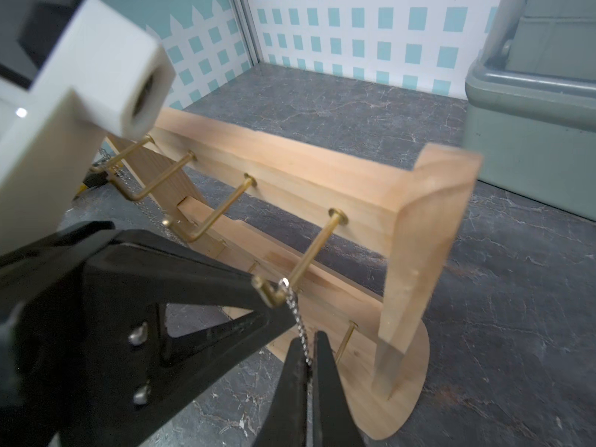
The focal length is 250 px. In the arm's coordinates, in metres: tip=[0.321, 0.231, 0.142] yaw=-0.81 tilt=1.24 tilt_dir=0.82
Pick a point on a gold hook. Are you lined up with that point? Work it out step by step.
Gold hook: pixel (314, 248)
Going straight down, the gripper lands at: (339, 417)
Offset right in the picture ≈ 0.010 m (measured parallel to the ground, though from here the point appears left of the landing spot)
Offset up in the picture ≈ 0.014 m
Picture right, in the arm's axes = (cos(yaw), sin(yaw)) = (cos(-0.81), sin(-0.81)) = (0.689, -0.724)
Picture up, in the arm's axes = (-sin(yaw), cos(yaw)) = (0.724, 0.689)
Move = offset right × picture right + offset up × picture up = 0.010 × (0.689, -0.724) + 0.014 × (0.724, 0.689) = (0.017, 0.002) m
New position = tip + move = (0.321, 0.231) + (0.017, 0.002) = (0.338, 0.233) m
Length of the move = √(0.017² + 0.002²) = 0.017 m
Lined up (within 0.02 m)? 0.017 < 0.02, so yes
